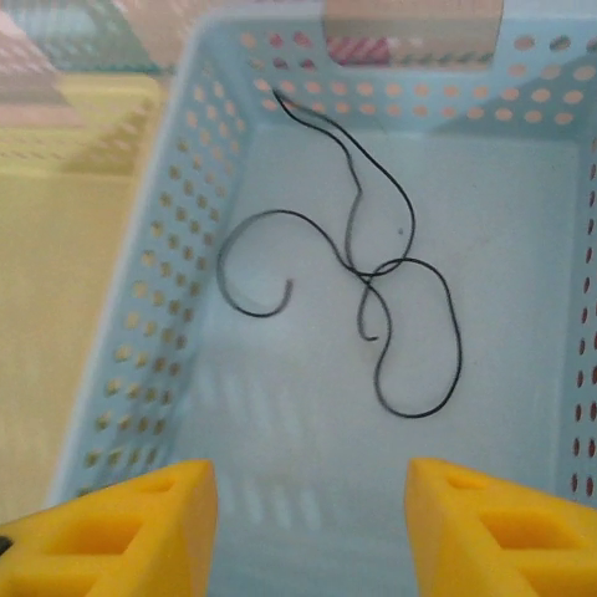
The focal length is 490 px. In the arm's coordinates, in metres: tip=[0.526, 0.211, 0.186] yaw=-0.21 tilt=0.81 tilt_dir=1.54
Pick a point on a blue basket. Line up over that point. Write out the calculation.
Blue basket: pixel (526, 158)
Going straight down, the gripper lands at: (368, 474)
Gap right in the image ~ 0.096 m
Gap up in the image ~ 0.164 m
Image right, in the arm's axes = (cos(yaw), sin(yaw)) = (cos(-0.21), sin(-0.21)) = (0.978, -0.208)
Image up, in the arm's axes = (-sin(yaw), cos(yaw)) = (0.208, 0.978)
Move = gap right * image right + gap up * image up = 0.096 * (0.978, -0.208) + 0.164 * (0.208, 0.978) = (0.128, 0.140) m
New position = tip + move = (0.526, 0.211) + (0.128, 0.140) = (0.654, 0.351) m
Distance to move = sqrt(0.128**2 + 0.140**2) = 0.190 m
Lined up to begin with (within 0.02 m)? 0.190 >= 0.02, so no
